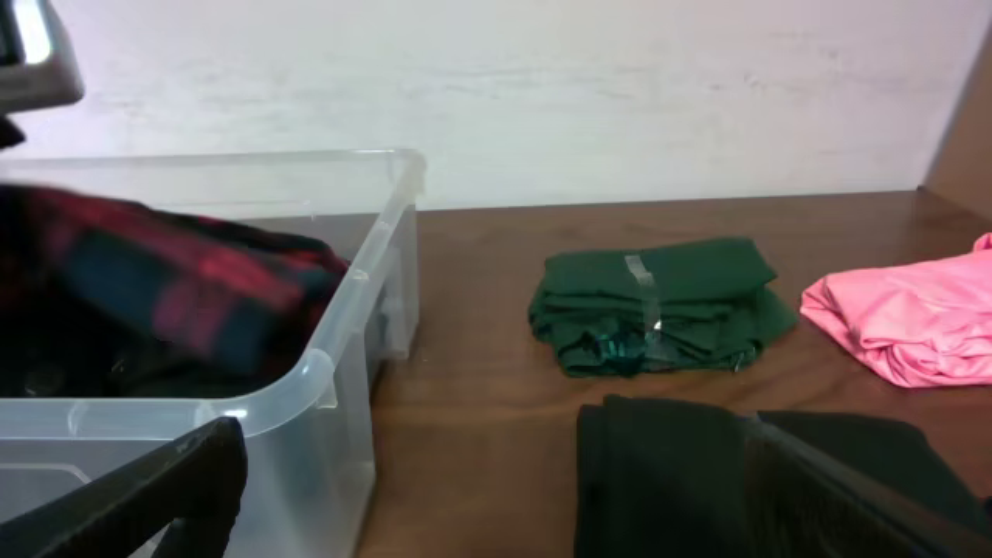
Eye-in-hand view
What length does the green garment have? Report lengths in cm. Digits only.

19.3

please estimate depth for the dark cloth located at (662,467)
Report lengths in cm. Digits only.

25.9

